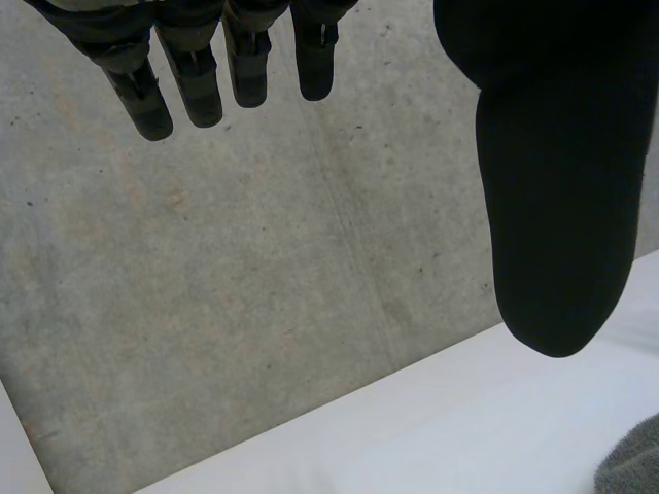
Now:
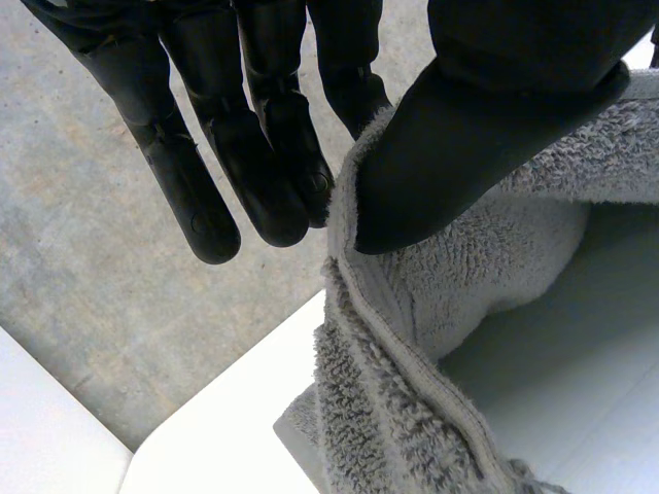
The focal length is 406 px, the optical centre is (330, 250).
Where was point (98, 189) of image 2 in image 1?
[134, 249]
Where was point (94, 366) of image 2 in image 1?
[66, 423]
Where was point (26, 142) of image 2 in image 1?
[84, 187]
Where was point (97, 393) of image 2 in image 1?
[59, 451]
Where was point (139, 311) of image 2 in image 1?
[131, 378]
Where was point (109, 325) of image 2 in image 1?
[97, 385]
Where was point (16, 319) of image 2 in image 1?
[9, 354]
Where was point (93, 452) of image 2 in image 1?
out of view
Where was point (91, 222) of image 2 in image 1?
[116, 278]
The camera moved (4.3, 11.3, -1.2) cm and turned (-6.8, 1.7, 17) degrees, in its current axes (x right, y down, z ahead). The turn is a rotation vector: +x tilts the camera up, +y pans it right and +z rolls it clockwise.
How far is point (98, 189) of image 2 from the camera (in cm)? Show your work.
In image 1: (134, 249)
Lens distortion: small
Without the rotation = (134, 249) rotated by (6.8, -1.7, -17) degrees = (121, 261)
Shift in y = 261 - 189 = 72 px
Pixels from centre = 261 - 250 = 11 px
Depth = (focal length * move down - pixels from centre * move ahead) / shift = (406 * 11.3 - 11 * (-1.2)) / 72 = (4587.8 - (-13.2)) / 72 = 4601 / 72 = 63.9 cm
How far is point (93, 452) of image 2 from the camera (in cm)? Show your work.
In image 1: out of view, so can't triangulate
Estimated depth ≈ 56.9 cm
